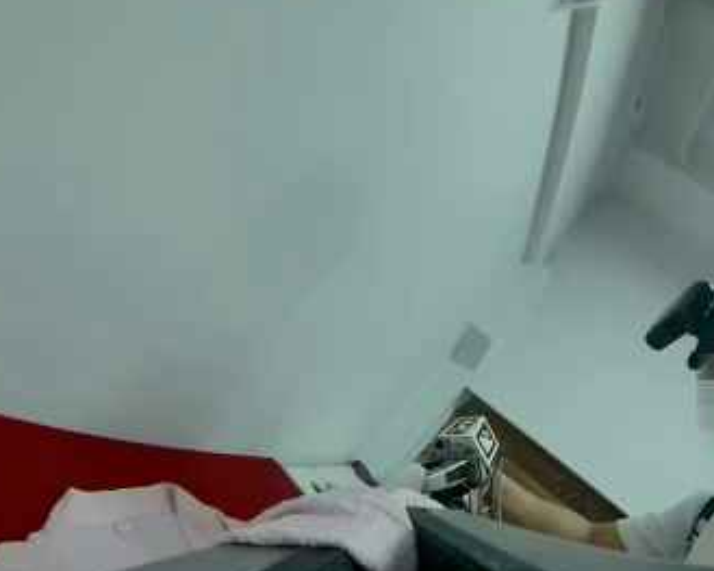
point [647, 205] camera depth (meters) = 1.696
relative depth point [311, 402] wrt point [511, 55] (meters) = 0.204
point [359, 519] to point [196, 398] dist (meters) = 0.542
